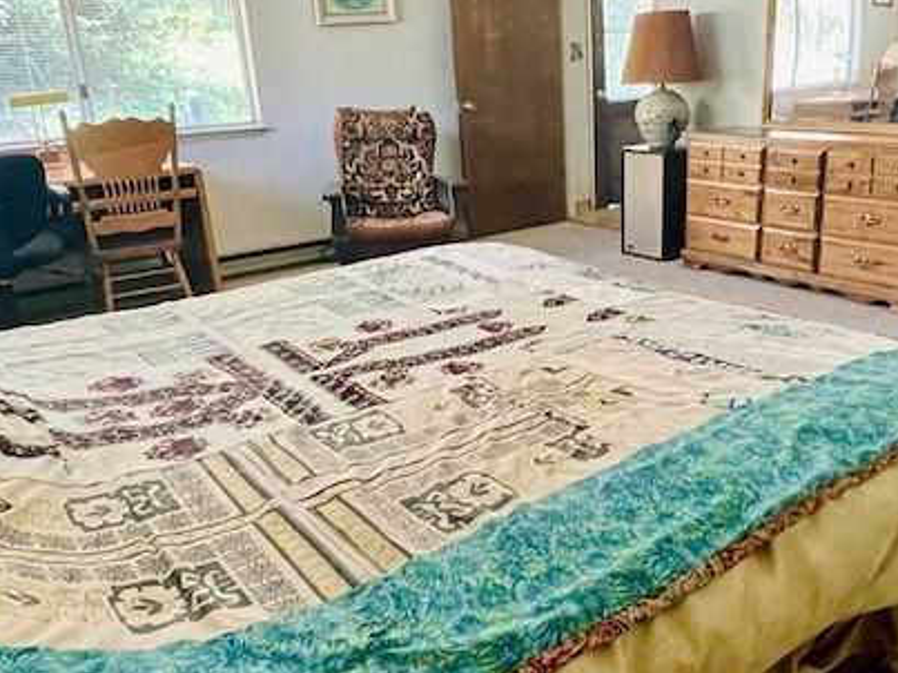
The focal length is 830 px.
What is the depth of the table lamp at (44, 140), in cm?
405.9
